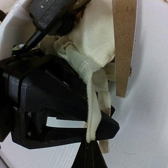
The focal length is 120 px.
Q1. Distance of the footboard at [125, 45] from the lens (centimetres)?
A1. 7.1 cm

Q2. The surface at [34, 8] or the surface at [103, 30], which one's closer?
A2. the surface at [34, 8]

Q3. Compared to the surface at [79, 151], how much farther from the lens is the surface at [50, 128] (centimetres)?
A3. 2.2 cm

Q4. what's the real distance the footboard at [125, 45] to the surface at [103, 30]
(Unit: centimetres)
A4. 2.5 cm

